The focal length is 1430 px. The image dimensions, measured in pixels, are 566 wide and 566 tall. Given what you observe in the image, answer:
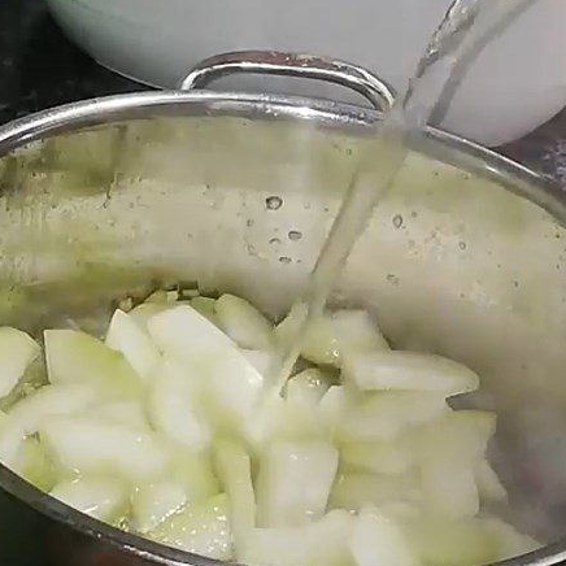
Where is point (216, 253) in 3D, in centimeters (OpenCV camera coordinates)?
(-3, -2, 75)

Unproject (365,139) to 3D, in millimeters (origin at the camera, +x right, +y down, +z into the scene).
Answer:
(40, -69, 685)

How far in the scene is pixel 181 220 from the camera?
735mm

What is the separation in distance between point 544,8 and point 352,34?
0.10 meters

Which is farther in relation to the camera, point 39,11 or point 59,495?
point 39,11

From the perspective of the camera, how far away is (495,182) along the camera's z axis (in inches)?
26.4

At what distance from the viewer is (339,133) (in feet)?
2.26

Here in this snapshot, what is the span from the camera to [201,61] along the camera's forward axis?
0.71 metres

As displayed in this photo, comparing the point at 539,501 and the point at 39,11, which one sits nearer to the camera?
the point at 539,501

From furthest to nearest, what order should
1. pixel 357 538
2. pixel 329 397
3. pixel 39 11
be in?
1. pixel 39 11
2. pixel 329 397
3. pixel 357 538

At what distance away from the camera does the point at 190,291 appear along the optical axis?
0.76 metres

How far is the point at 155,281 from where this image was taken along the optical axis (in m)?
0.76

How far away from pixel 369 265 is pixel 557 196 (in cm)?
13

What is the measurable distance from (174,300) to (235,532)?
18 cm

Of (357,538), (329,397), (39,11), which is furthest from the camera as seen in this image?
(39,11)

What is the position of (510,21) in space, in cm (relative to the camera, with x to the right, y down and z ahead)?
(11, -13, 68)

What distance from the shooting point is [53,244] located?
712 millimetres

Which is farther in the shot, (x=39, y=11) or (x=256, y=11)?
(x=39, y=11)

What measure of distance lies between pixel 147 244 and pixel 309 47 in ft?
0.43

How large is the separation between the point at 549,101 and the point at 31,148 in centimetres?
28

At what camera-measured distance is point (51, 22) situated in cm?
86

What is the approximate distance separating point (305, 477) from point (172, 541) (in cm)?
8

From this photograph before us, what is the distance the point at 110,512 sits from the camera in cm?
62
